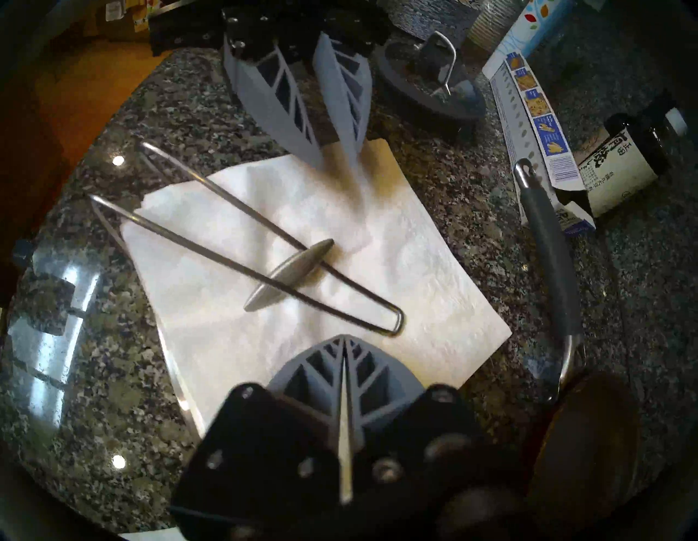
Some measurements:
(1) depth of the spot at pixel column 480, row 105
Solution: 29.2 cm
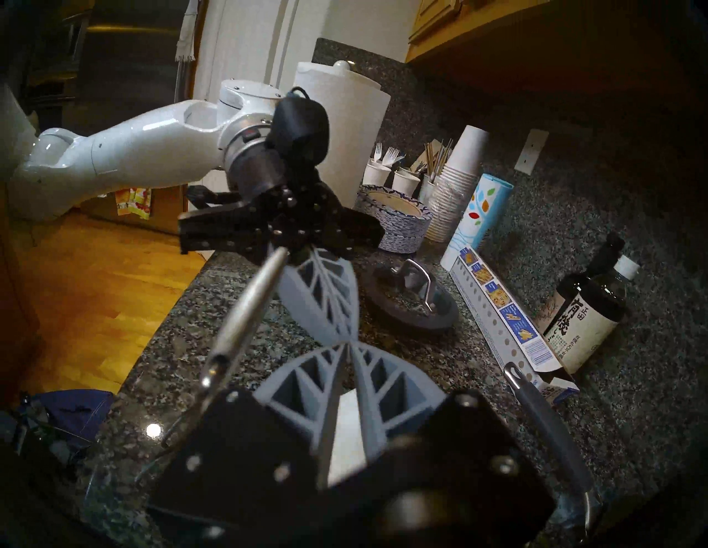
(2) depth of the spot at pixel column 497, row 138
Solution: 73.6 cm
